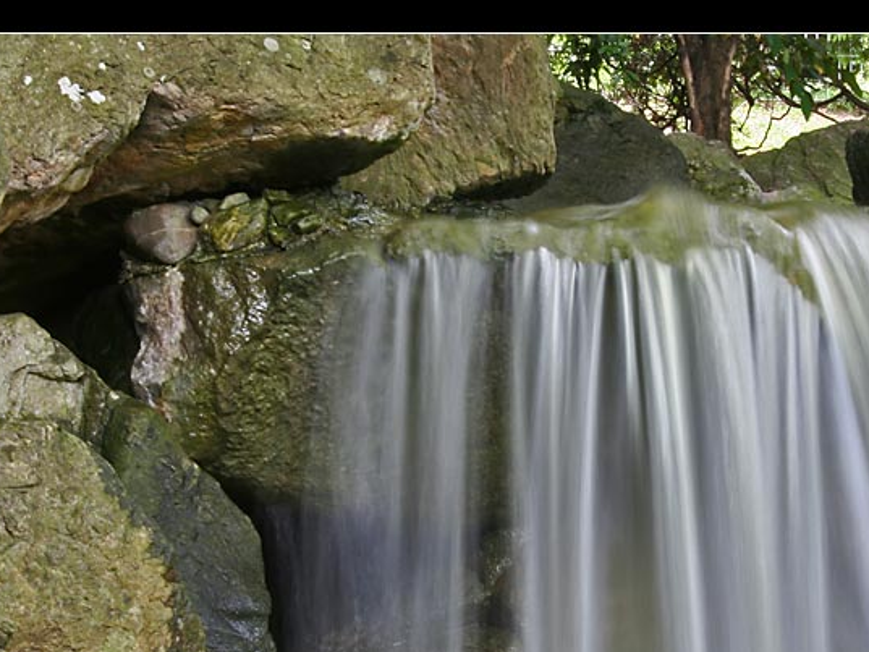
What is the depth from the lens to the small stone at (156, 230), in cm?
585.5
